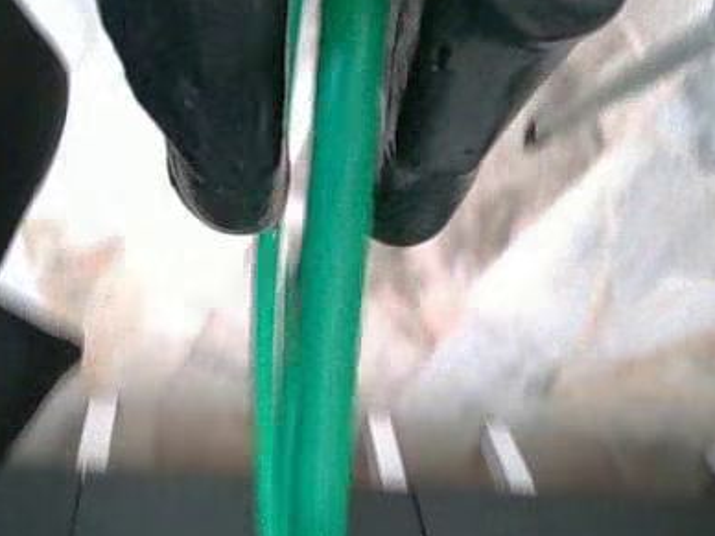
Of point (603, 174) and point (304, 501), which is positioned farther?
point (603, 174)

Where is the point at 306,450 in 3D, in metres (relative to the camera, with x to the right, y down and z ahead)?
(-0.006, 0.020, 0.079)

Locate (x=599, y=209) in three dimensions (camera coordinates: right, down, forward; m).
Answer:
(0.313, -0.076, 0.987)

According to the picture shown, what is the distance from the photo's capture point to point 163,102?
0.067m

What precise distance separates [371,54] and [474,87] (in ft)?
0.037

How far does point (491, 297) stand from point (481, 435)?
0.862 ft

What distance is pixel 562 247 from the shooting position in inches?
39.76

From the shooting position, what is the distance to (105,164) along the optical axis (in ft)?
2.779

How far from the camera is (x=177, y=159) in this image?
7.7 cm

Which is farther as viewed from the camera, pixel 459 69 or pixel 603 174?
pixel 603 174

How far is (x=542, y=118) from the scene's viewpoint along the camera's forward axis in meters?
0.905

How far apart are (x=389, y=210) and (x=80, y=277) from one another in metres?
0.903

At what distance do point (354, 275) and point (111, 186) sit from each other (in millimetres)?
849

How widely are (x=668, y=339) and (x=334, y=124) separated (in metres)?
1.164

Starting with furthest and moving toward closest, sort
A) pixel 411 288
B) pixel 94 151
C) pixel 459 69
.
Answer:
1. pixel 411 288
2. pixel 94 151
3. pixel 459 69

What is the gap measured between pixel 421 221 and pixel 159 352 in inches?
37.89

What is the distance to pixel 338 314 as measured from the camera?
70 millimetres

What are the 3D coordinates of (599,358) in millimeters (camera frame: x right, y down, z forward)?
(361, 136, 1131)

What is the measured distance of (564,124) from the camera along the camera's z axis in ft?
2.938

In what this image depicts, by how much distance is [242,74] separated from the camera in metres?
0.065

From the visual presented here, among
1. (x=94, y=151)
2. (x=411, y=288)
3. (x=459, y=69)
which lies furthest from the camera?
(x=411, y=288)

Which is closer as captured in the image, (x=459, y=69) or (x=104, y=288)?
(x=459, y=69)

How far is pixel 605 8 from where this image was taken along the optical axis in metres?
0.062
